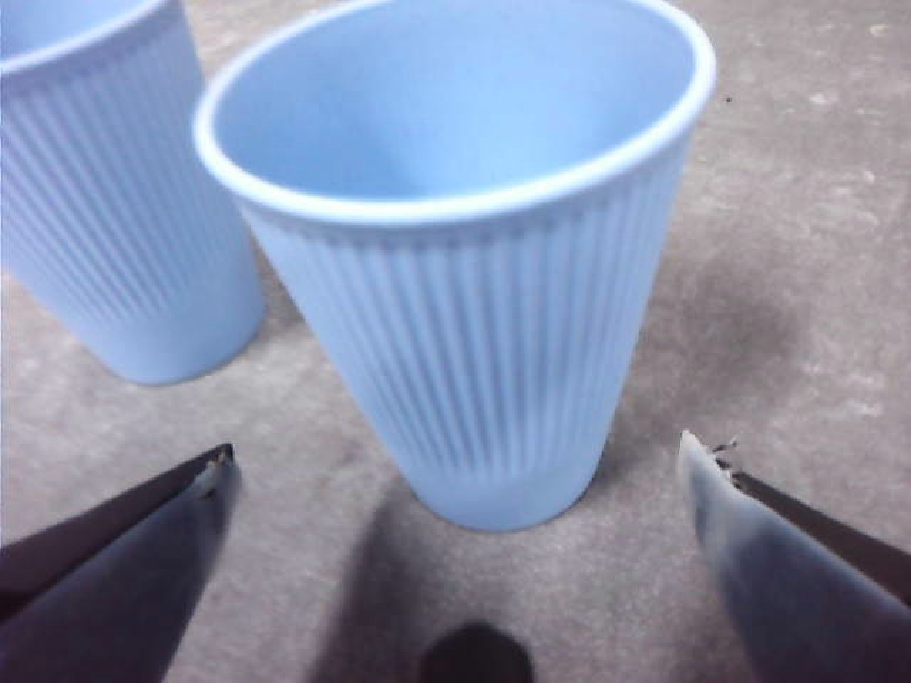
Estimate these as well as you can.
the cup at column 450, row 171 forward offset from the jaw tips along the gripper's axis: 4.3 cm
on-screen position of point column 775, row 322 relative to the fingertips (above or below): above
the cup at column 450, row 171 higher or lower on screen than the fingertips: higher
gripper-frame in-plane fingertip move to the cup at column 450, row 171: 0.4 cm to the left / 5.4 cm up
